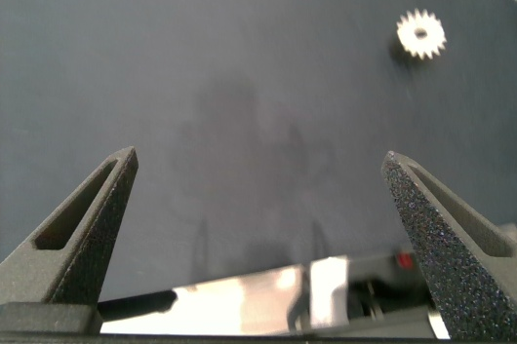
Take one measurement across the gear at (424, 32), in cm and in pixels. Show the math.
Physical span ≈ 4.3 cm
Edges: (400, 41), (442, 27)
Apparent span = √((442 - 400)² + (41 - 27)²) = 44 px
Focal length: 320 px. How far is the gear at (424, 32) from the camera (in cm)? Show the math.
Distance = focal length × physical span / apparent span = 320 × 4.3 / 44 = 31.3 cm
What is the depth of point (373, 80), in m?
0.322
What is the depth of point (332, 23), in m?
0.338
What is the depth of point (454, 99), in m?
0.312
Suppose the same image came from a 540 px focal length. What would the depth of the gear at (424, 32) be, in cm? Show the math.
Distance = focal length × physical span / apparent span = 540 × 4.3 / 44 = 52.8 cm
